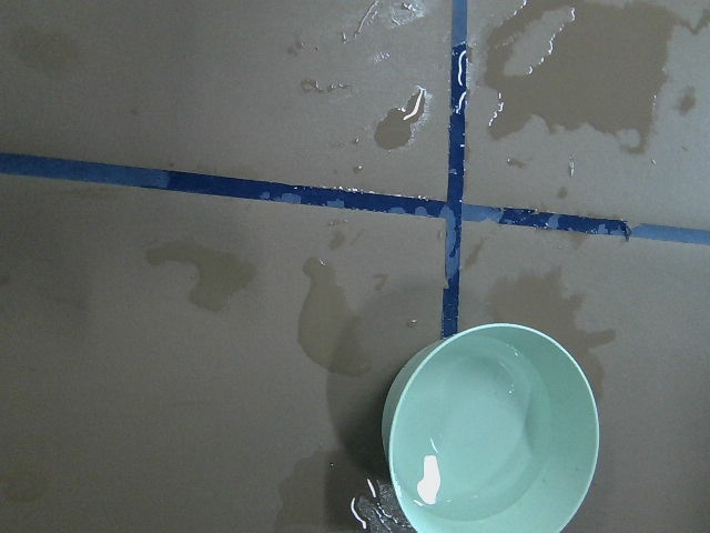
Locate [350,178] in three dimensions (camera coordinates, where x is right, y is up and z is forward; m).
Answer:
(-0.003, 0.051, 0.289)

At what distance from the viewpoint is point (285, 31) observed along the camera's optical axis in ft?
0.923

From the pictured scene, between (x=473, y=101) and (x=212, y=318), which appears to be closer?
(x=212, y=318)

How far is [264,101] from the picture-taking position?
0.277m

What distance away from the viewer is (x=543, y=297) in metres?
0.321

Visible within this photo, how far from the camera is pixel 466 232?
0.308 m

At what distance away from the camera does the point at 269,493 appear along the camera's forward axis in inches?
10.69

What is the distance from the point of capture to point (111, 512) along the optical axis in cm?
25.1

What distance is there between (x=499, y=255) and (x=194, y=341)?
182 mm

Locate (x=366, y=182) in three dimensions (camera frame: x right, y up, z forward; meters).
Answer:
(0.006, 0.049, 0.291)

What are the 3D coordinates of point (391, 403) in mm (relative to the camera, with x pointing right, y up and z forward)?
(18, -69, 266)

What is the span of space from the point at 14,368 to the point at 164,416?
0.072 meters

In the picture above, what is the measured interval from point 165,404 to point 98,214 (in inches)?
3.92

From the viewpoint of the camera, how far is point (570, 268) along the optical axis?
327mm

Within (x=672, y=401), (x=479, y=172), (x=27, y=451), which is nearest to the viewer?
(x=27, y=451)

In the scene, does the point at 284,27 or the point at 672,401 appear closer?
the point at 284,27

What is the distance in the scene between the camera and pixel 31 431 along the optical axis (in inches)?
9.53

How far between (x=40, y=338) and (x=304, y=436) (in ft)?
0.456

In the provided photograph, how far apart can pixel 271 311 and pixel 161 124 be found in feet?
0.362

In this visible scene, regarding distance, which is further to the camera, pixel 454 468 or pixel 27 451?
pixel 454 468

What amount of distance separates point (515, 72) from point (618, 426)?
0.235 metres

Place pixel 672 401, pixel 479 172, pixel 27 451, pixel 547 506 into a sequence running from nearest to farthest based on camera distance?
pixel 27 451 < pixel 547 506 < pixel 479 172 < pixel 672 401

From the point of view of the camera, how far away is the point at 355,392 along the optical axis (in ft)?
0.938
